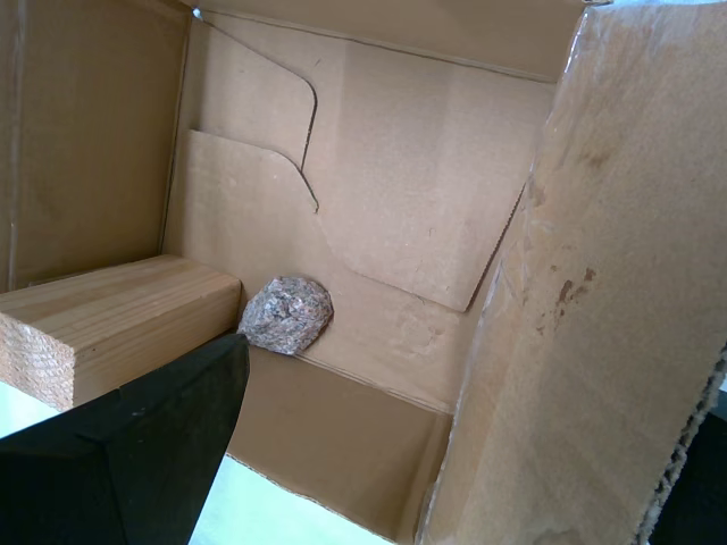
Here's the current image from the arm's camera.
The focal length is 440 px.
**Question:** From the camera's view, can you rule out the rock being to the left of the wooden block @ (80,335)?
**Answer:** yes

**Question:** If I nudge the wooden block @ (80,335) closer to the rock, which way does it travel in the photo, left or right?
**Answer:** right

